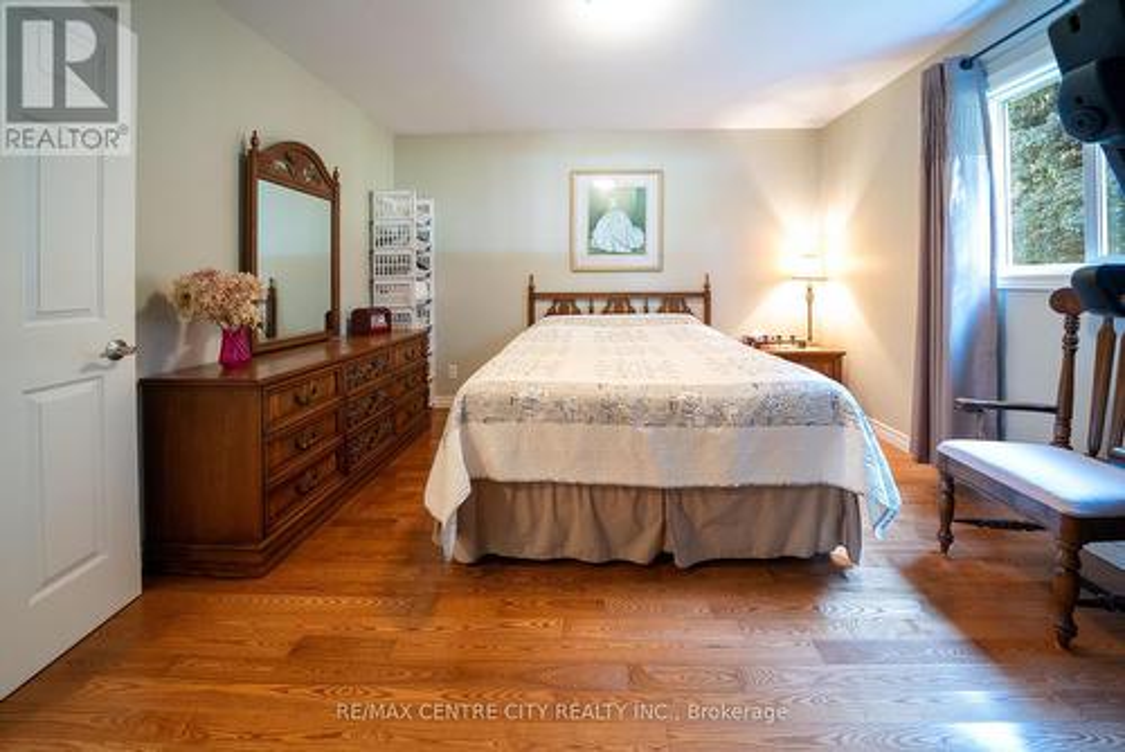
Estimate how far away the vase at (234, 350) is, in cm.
261.3
